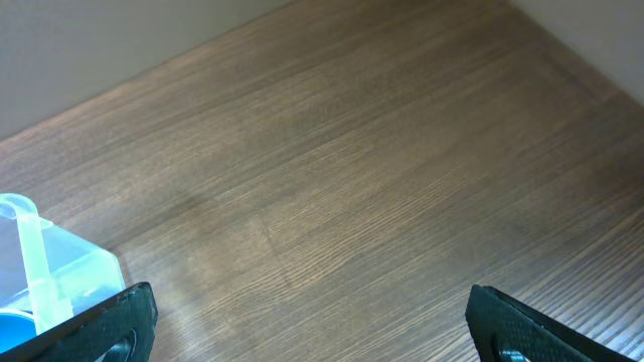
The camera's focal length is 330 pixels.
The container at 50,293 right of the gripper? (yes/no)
no
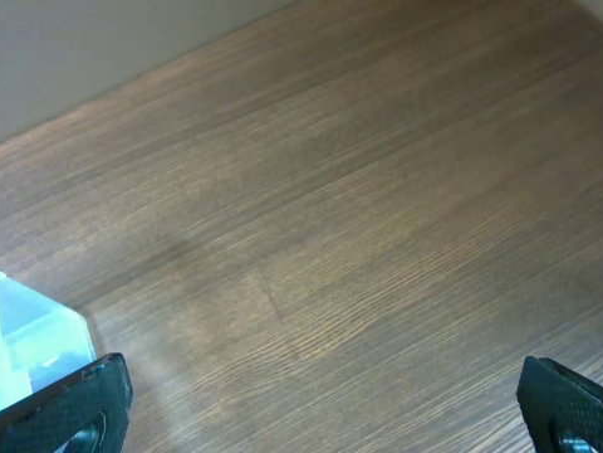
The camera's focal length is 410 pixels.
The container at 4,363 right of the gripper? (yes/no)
no
